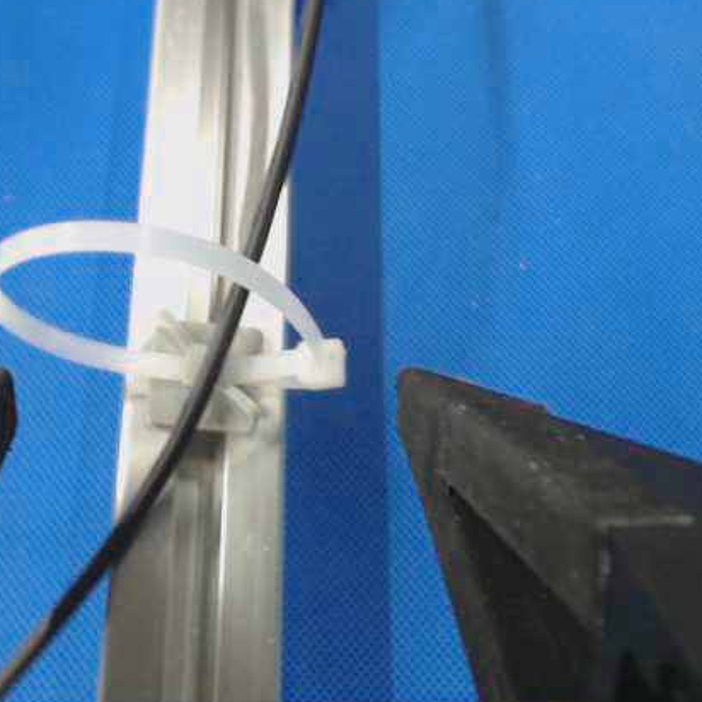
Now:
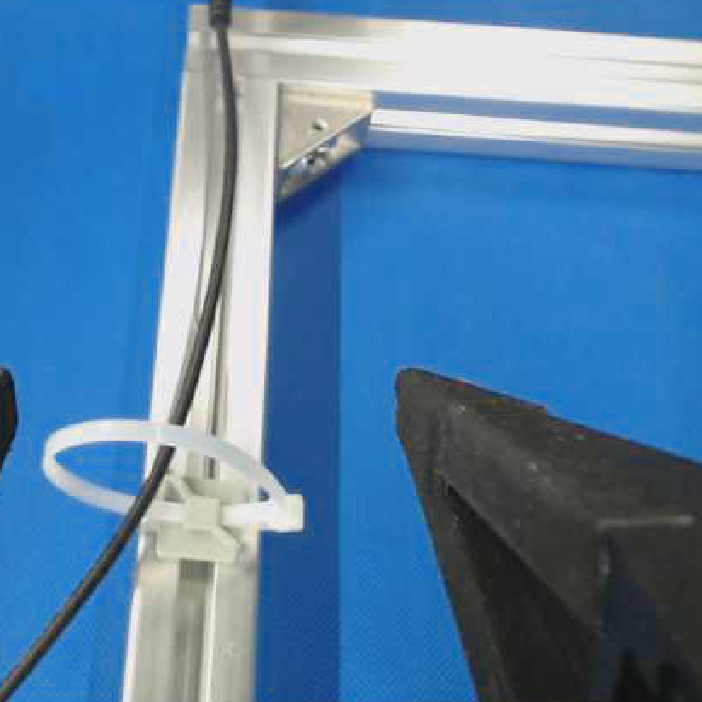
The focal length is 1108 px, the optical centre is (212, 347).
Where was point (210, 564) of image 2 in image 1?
[219, 435]
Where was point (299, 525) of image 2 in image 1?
[338, 380]
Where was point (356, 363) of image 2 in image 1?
[403, 183]
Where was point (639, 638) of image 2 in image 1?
on the gripper
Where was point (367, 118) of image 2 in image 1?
out of view
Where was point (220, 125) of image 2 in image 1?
out of view
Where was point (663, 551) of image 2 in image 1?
on the gripper
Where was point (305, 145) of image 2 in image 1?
out of view
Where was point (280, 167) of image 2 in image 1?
out of view
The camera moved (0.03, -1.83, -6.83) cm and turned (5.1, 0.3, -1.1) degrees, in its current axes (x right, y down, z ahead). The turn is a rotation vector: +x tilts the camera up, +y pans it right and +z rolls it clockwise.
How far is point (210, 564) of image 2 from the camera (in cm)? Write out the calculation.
Match in image 1: (219, 435)
Lens distortion: small
With the camera's turn undone = (219, 435) rotated by (-5.1, -0.3, 1.1) degrees = (211, 535)
Disparity in y = 535 - 564 = -29 px
Pixels from centre = 535 - 347 = 188 px
Depth = (focal length * move down - pixels from centre * move ahead) / disparity = (1108 * (-1.83) - 188 * (-6.83)) / (-29) = (-2027.64 - (-1284.04)) / (-29) = -743.6 / (-29) = 25.6 cm
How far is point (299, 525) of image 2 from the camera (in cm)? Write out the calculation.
Match in image 1: (338, 380)
Lens distortion: small
With the camera's turn undone = (338, 380) rotated by (-5.1, -0.3, 1.1) degrees = (331, 482)
Disparity in y = 482 - 525 = -43 px
Pixels from centre = 482 - 347 = 135 px
Depth = (focal length * move down - pixels from centre * move ahead) / disparity = (1108 * (-1.83) - 135 * (-6.83)) / (-43) = (-2027.64 - (-922.05)) / (-43) = -1105.59 / (-43) = 25.7 cm
